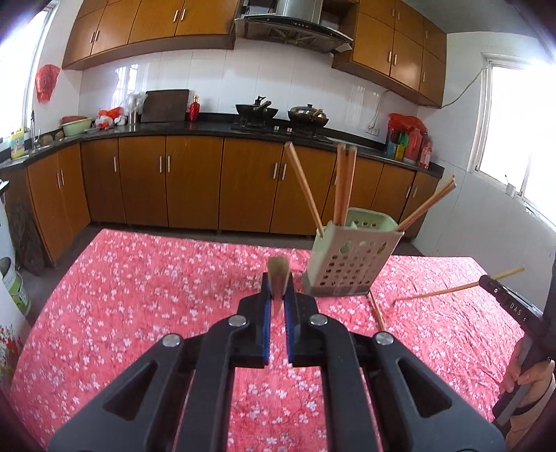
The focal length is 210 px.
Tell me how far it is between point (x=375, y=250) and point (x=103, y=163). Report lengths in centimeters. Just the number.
167.8
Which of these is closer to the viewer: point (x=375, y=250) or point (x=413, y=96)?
point (x=375, y=250)
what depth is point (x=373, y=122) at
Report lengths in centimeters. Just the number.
181.3
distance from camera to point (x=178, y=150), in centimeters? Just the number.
118.5
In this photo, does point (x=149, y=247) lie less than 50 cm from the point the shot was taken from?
Yes.
